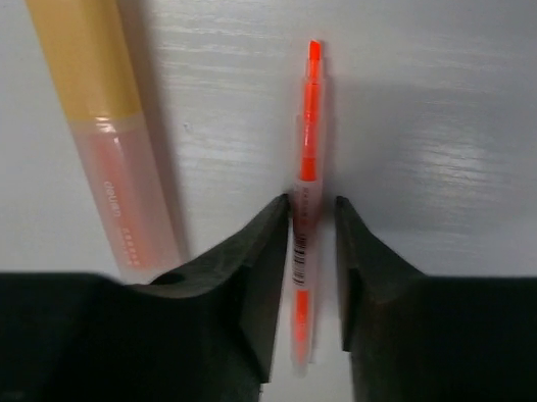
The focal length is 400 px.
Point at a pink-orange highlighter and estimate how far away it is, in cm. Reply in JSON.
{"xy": [72, 4], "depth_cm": 10.7}
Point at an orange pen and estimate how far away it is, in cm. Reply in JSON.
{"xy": [308, 189], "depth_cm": 14.1}
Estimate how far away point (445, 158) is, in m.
0.14
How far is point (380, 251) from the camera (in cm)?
9.3
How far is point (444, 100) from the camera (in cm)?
13.0
